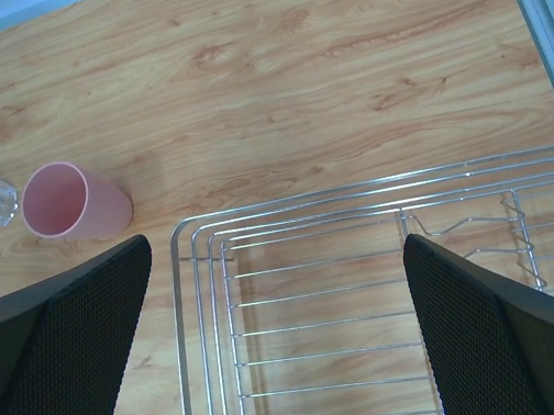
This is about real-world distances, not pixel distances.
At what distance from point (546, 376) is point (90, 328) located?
9.7cm

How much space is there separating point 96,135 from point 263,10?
0.268 meters

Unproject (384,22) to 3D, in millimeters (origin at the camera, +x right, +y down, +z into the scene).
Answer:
(126, -218, 487)

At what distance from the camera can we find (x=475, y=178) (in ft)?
1.444

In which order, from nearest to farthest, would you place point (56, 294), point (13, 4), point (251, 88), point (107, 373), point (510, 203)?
point (56, 294), point (107, 373), point (510, 203), point (251, 88), point (13, 4)

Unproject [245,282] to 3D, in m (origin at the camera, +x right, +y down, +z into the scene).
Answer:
(-0.034, 0.083, 0.477)

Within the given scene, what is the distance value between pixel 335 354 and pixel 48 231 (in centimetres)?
32.1

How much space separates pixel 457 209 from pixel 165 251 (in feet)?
1.077

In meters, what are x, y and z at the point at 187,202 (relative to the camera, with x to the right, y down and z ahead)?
(-0.106, -0.006, 0.506)

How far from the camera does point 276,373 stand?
456mm

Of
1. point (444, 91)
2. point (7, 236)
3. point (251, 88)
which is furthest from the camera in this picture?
point (7, 236)

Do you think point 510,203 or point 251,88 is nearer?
point 510,203

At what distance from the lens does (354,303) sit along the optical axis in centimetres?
44.9

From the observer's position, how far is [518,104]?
1.449 ft

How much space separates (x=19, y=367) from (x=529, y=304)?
0.318ft

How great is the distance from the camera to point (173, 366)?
48.1cm

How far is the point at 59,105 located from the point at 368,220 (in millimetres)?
434

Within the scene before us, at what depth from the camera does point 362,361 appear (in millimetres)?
439

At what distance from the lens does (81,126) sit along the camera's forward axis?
0.555 m

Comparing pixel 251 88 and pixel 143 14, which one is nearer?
pixel 251 88

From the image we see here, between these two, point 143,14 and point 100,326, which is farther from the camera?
point 143,14

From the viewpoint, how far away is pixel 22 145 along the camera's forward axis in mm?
571

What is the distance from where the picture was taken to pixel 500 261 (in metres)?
0.424
